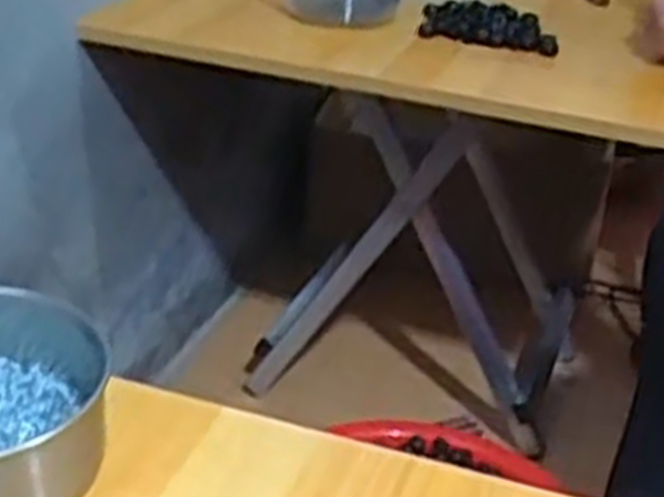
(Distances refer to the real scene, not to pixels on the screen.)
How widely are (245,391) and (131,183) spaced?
1.105ft

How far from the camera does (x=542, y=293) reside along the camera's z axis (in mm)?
1618

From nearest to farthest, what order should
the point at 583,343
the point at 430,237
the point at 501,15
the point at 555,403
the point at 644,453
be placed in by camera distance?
the point at 644,453 → the point at 501,15 → the point at 430,237 → the point at 555,403 → the point at 583,343

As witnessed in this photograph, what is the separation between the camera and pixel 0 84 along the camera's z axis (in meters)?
1.022

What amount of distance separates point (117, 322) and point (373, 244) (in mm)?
307

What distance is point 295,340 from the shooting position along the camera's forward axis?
1448 mm

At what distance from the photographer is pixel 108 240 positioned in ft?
4.078

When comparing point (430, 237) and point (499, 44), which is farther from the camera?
point (430, 237)

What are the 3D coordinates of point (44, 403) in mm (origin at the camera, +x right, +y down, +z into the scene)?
(-132, 72, 534)

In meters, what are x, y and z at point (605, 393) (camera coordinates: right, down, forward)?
(0.354, 0.188, 1.492)

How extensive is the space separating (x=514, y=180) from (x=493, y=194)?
38mm

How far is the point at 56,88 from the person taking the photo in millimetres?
1118

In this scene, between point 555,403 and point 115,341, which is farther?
point 555,403

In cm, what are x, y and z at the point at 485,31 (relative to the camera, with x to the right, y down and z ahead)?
(15.2, -21.6, 114.7)

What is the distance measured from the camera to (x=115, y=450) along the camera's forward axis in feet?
1.717

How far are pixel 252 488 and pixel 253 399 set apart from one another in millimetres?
960

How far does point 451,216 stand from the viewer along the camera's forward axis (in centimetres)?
146.9

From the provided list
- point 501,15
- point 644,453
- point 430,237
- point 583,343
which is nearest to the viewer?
point 644,453

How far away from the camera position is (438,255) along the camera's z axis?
1326mm

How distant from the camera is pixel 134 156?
1.277 metres

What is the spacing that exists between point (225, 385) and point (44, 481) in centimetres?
93.3

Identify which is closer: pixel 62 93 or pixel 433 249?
pixel 62 93

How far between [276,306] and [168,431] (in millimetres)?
1140
